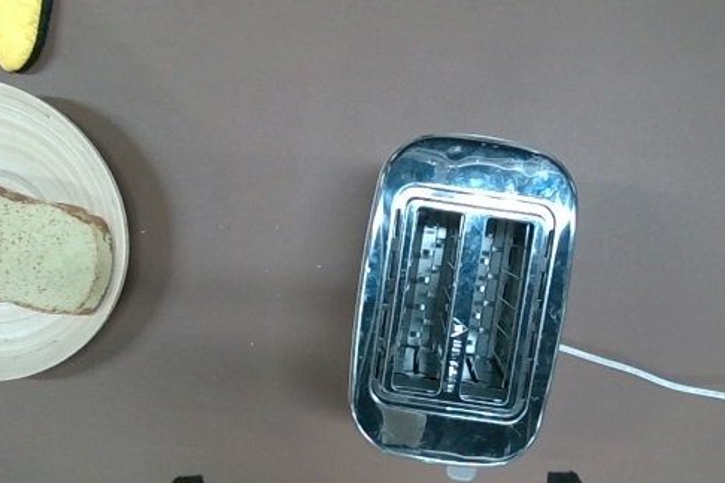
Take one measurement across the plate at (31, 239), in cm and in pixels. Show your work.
Actual size ≈ 28.2 cm
Opposite edges: (31, 96), (31, 374)
Apparent size = 374 - 96 = 278 px
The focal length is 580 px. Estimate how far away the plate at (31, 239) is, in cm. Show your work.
Distance = focal length * actual size / apparent size = 580 * 28.2 / 278 = 58.8 cm
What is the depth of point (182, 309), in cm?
61.9
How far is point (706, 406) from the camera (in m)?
0.617
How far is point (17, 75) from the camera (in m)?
0.601
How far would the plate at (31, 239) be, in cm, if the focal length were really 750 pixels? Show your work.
Distance = focal length * actual size / apparent size = 750 * 28.2 / 278 = 76.1 cm
